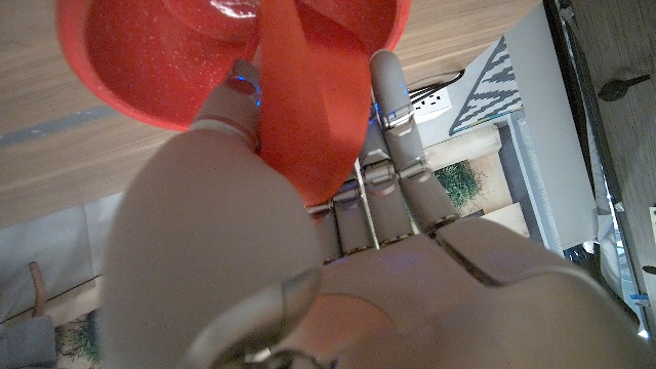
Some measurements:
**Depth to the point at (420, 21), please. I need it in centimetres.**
The depth is 21.9 cm.

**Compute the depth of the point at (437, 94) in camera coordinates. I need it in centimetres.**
41.8 cm.

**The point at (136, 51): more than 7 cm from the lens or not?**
Yes

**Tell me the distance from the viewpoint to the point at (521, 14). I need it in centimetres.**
Somewhere near 27.8 cm.

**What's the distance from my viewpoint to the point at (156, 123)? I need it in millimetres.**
The depth is 136 mm.

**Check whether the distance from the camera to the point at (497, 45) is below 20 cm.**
No

